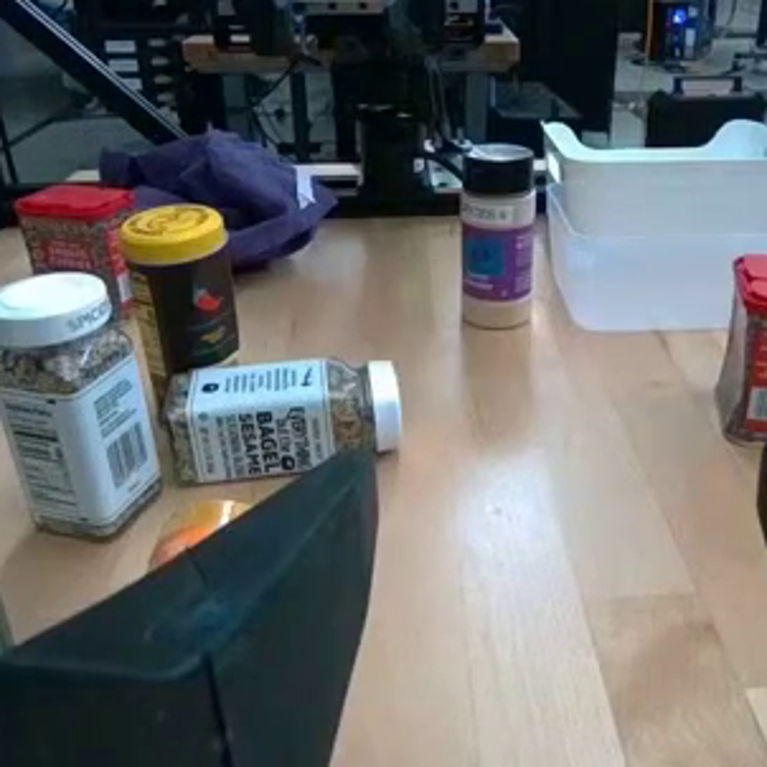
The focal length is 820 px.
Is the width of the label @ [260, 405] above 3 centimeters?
yes
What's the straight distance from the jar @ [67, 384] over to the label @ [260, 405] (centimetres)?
around 8.3 centimeters
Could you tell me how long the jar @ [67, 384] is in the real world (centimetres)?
around 11.3 centimeters
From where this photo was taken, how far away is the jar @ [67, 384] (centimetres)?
around 32.6 centimeters
